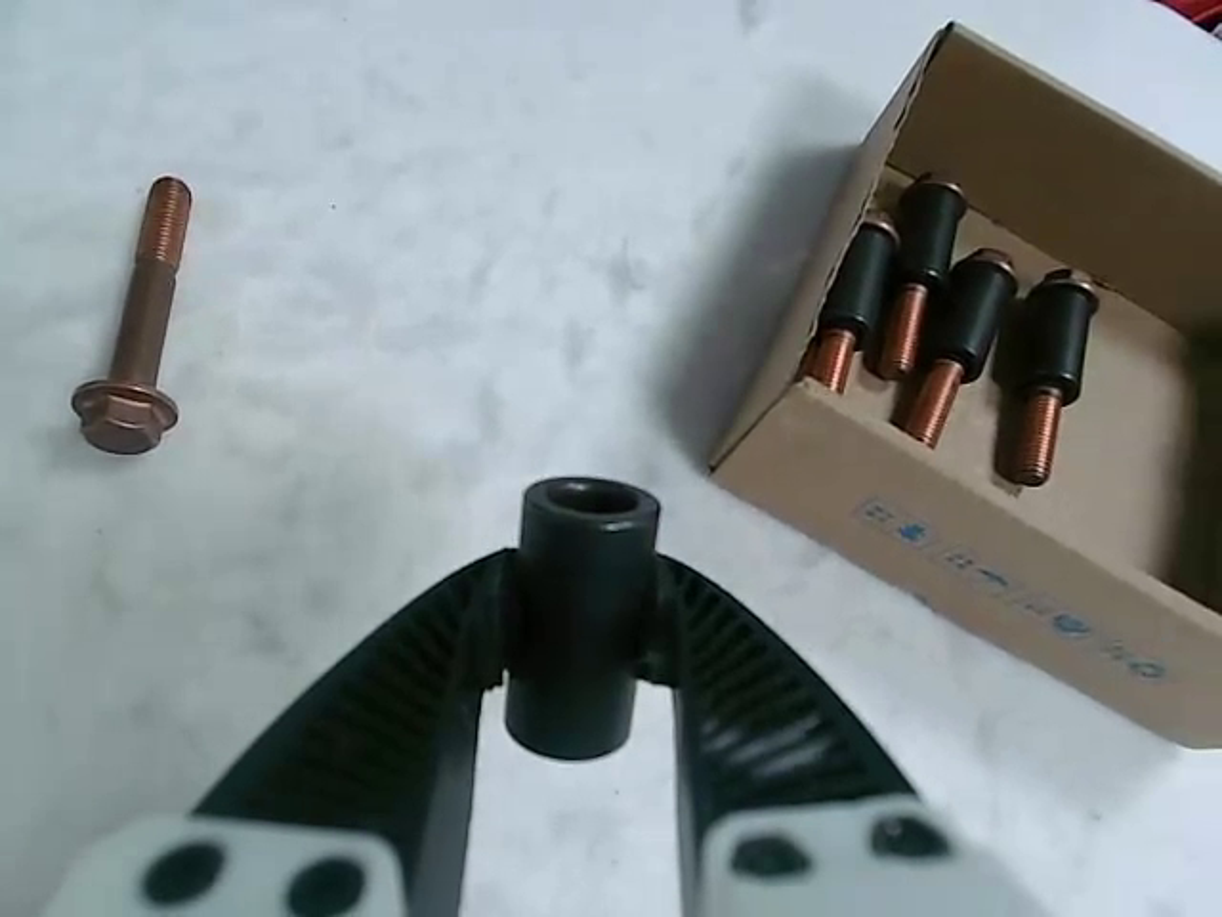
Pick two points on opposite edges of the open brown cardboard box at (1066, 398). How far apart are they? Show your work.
True span ≈ 14.6 cm
Endpoints: (946, 616), (1196, 163)
Span in pixels = √((1196 - 946)² + (616 - 163)²) = 517 px
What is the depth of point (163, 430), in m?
0.21
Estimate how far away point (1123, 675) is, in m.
0.20
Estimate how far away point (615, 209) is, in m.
0.27
